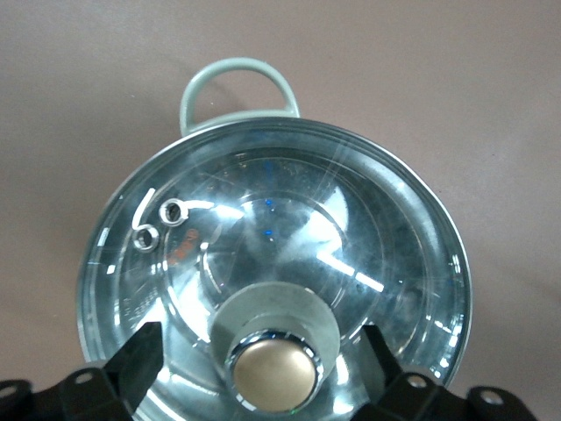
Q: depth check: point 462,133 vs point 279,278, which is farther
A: Point 462,133.
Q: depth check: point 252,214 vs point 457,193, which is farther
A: Point 457,193.
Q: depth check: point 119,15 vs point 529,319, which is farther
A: Point 529,319.
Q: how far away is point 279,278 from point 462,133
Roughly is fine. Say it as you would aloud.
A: Two hundred twenty-nine millimetres.
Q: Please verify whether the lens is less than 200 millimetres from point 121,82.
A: No.
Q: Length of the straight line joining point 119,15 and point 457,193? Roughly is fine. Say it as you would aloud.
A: Three hundred fifty-four millimetres.
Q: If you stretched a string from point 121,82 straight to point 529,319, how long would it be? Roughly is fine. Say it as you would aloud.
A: Four hundred seventy-five millimetres.
